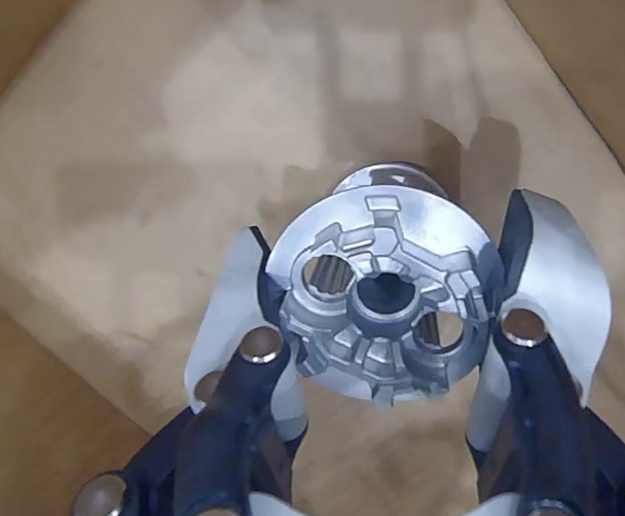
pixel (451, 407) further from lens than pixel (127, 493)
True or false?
True
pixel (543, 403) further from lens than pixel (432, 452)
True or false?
False
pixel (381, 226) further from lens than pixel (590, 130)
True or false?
False
